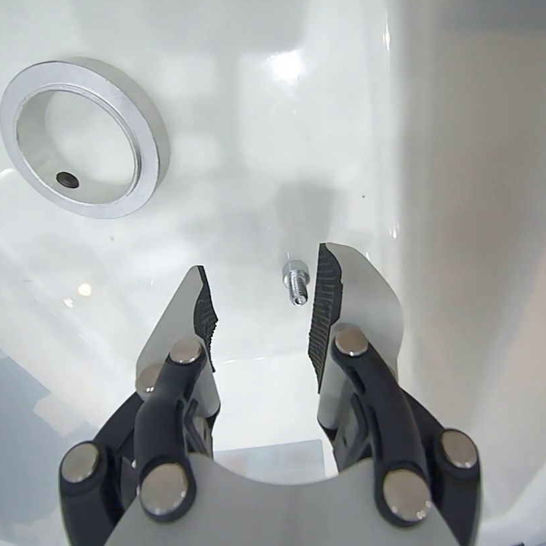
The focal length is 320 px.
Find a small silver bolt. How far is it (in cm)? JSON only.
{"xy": [296, 283], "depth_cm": 14.4}
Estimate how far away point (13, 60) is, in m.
0.10
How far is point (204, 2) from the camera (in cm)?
8.8
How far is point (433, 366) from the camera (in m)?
0.15
